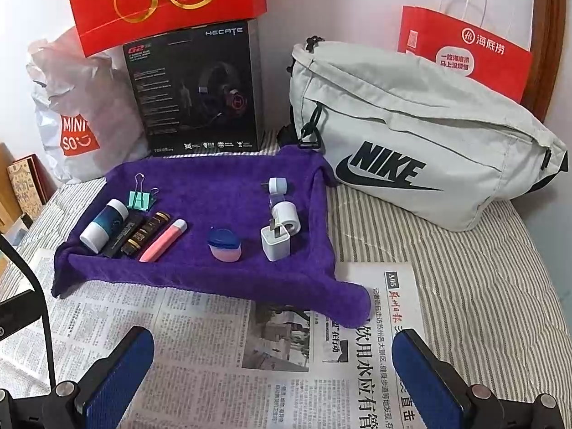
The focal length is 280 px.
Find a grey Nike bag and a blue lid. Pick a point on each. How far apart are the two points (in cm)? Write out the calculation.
Grey Nike bag: at (408, 131), depth ≈ 28.7 cm
Blue lid: at (220, 238), depth ≈ 28.9 cm
Difference in the image plane ≈ 25.2 cm
Depth difference = 28.9 - 28.7 = 0.2 cm
Total distance = sqrt(difference in the image plane^2 + depth difference^2) = sqrt(25.2^2 + 0.2^2) = 25.2 cm
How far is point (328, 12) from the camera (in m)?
0.334
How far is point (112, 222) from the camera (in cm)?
33.4
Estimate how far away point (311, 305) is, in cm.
26.3
